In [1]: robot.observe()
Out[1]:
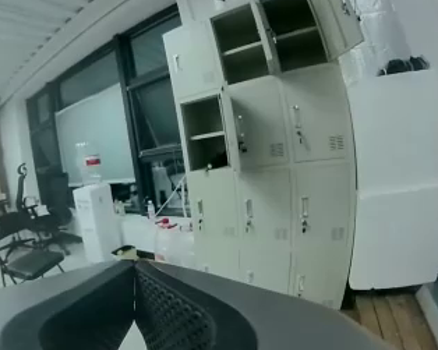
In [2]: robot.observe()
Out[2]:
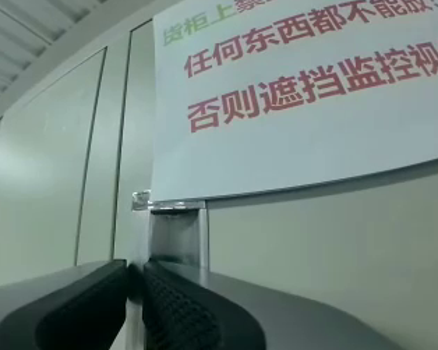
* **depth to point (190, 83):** 0.12 m
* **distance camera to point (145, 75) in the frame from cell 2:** 0.13 m
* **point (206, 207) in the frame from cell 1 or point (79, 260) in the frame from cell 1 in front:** point (206, 207) in the frame from cell 1
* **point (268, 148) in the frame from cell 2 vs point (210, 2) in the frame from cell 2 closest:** point (268, 148) in the frame from cell 2
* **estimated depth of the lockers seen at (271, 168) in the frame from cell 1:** 1.15 m
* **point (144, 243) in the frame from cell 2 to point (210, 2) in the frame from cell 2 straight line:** 0.16 m
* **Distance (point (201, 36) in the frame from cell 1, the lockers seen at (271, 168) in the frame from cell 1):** 0.83 m
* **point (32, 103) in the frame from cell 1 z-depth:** 2.74 m
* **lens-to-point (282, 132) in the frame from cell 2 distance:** 0.09 m
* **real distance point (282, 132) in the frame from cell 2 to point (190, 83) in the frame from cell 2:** 0.06 m
